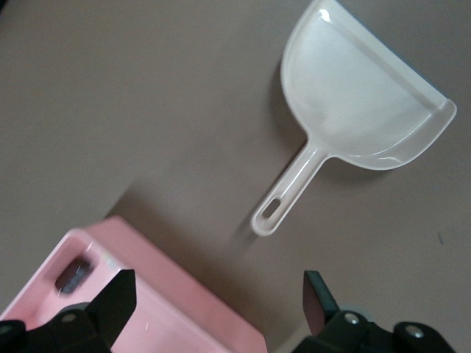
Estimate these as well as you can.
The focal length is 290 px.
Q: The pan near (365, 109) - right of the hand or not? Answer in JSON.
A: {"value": true}
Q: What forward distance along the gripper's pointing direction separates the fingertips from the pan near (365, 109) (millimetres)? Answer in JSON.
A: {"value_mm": 238}
